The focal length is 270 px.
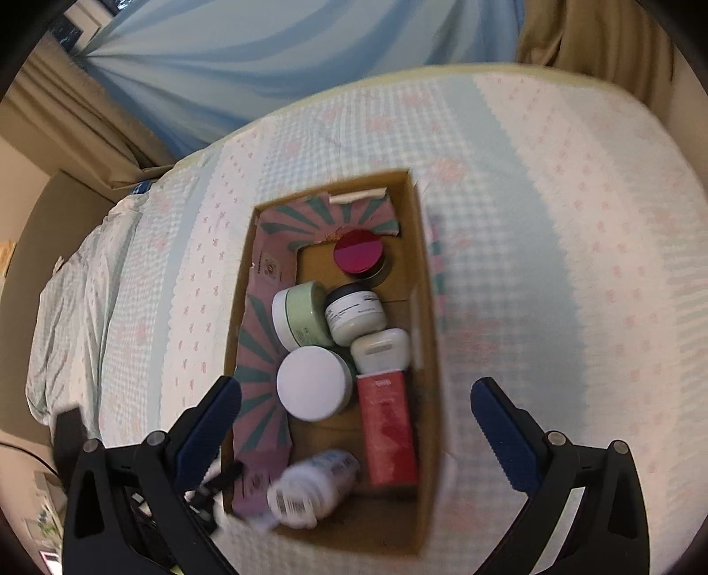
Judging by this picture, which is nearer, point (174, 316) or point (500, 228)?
point (500, 228)

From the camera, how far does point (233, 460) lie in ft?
0.62

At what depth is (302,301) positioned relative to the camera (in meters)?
0.24

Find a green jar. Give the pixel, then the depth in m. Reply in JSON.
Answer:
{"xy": [301, 314], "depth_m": 0.241}

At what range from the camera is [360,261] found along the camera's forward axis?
0.27 metres

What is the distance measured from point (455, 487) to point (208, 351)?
1.162 feet

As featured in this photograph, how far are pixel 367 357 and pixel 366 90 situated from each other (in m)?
0.50

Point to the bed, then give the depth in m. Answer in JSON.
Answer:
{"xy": [553, 266], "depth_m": 0.231}

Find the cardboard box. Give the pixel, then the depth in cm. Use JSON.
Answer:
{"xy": [425, 336], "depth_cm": 17.3}

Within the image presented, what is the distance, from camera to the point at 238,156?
0.49 metres

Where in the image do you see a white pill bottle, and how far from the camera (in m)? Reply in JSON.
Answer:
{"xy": [310, 487], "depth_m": 0.159}

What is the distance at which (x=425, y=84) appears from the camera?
1.231 feet

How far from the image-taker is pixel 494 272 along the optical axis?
0.831 ft

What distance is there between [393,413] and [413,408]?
2.3 cm

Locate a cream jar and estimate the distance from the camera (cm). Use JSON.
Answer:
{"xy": [354, 316], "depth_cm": 23.8}

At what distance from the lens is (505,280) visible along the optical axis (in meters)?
0.25

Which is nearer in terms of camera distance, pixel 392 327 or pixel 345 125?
pixel 392 327

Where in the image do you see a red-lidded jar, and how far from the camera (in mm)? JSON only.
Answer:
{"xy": [359, 252], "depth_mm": 270}

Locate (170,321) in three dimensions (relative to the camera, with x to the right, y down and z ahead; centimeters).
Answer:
(-32.6, 3.7, 40.2)

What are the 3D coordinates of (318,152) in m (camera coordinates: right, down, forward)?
(-0.058, -0.243, 0.397)

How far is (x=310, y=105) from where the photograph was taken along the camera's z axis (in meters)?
0.46

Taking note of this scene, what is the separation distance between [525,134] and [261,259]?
397 mm
